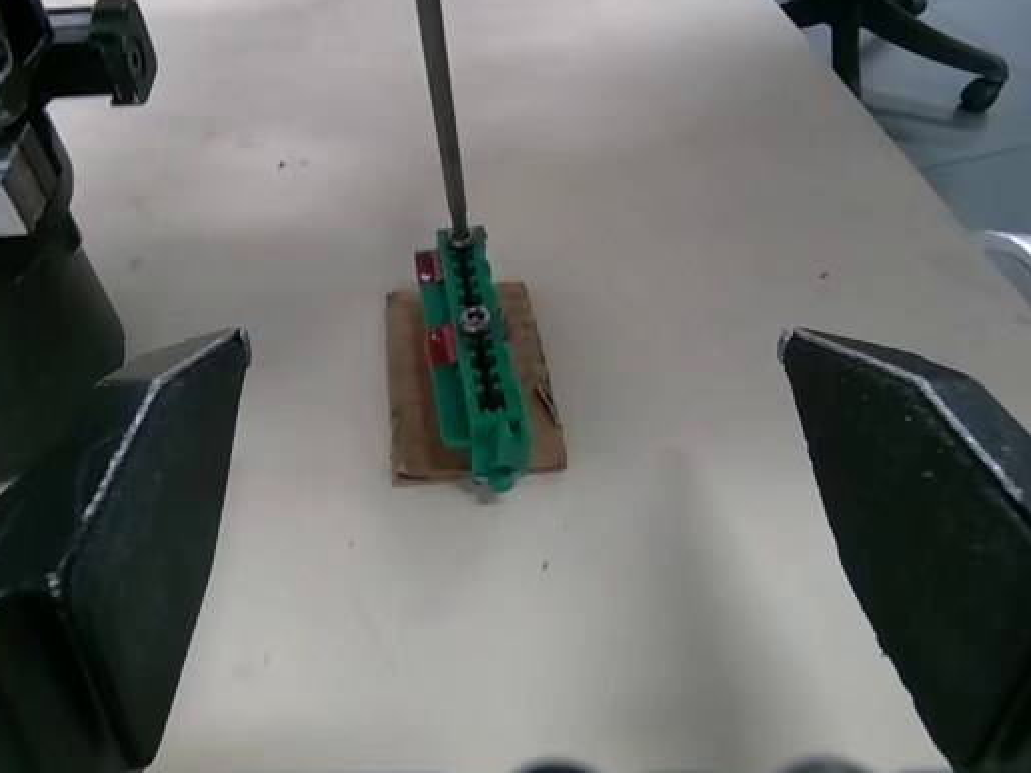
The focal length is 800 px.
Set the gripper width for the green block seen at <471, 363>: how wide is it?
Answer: 14 millimeters
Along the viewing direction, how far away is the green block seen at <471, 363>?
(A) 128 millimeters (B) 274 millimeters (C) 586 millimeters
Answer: A
